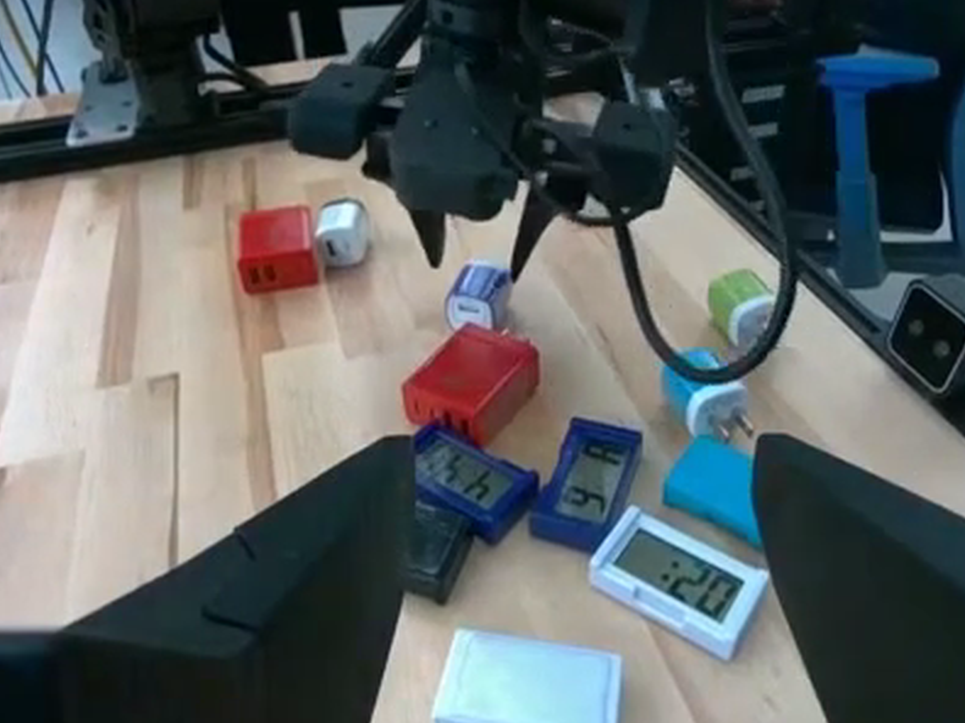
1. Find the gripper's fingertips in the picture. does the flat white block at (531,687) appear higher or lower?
lower
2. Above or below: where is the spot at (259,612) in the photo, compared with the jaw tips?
below
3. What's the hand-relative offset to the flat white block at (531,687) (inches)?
left by 0.3; down by 6.1; forward by 4.6
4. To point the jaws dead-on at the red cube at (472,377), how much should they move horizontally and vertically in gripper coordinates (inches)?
left by 1.3; down by 3.9
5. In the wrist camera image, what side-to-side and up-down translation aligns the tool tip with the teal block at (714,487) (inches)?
right by 2.9; down by 5.0
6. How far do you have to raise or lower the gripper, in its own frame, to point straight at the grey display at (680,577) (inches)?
down by 5.6
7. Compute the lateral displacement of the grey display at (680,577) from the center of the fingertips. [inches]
right by 2.0
